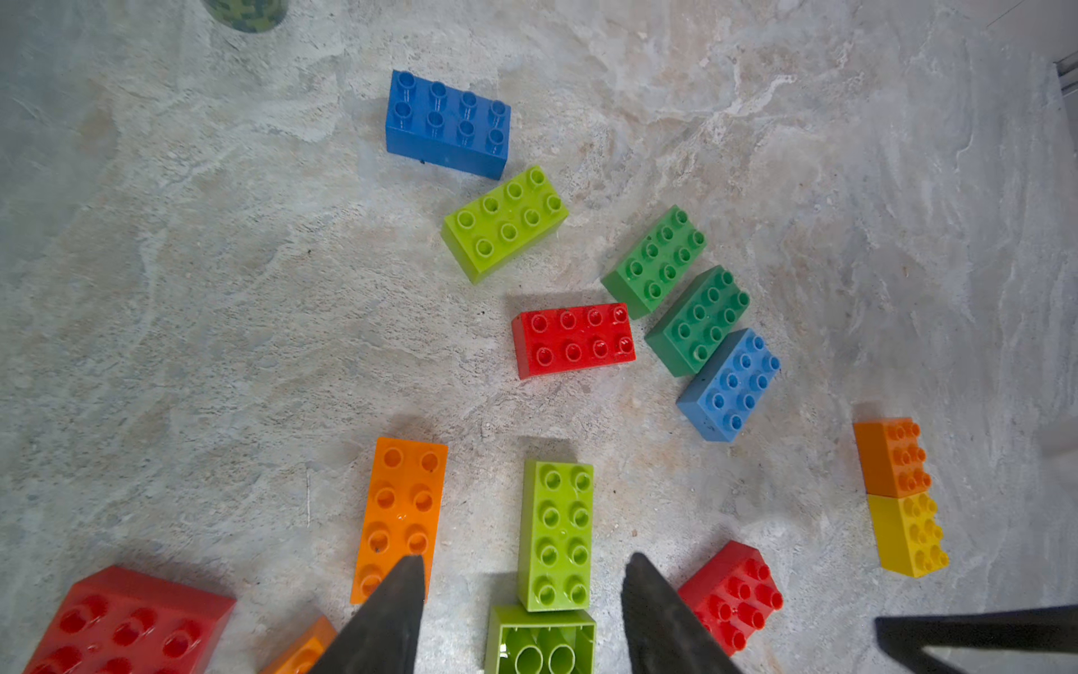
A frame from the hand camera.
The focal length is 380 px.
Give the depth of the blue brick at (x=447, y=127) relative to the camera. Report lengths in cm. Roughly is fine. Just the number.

19

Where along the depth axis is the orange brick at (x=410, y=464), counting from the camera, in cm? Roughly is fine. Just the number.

16

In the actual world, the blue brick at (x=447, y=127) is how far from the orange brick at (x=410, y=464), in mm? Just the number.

157

